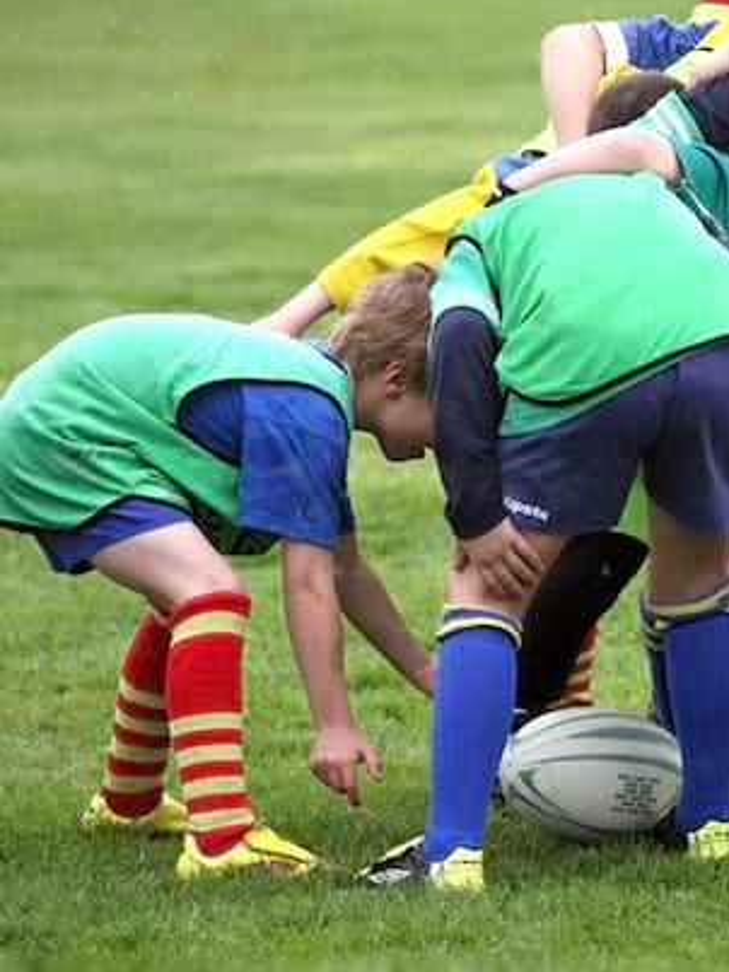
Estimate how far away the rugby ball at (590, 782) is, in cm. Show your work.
Opposite edges: (498, 773), (681, 773)
Physical size ≈ 39.0 cm
Size in pixels = 681 - 498 = 183 px
Focal length ≈ 5350 px
Distance = focal length · physical size / size in pixels = 5350 · 39.0 / 183 = 1140.2 cm
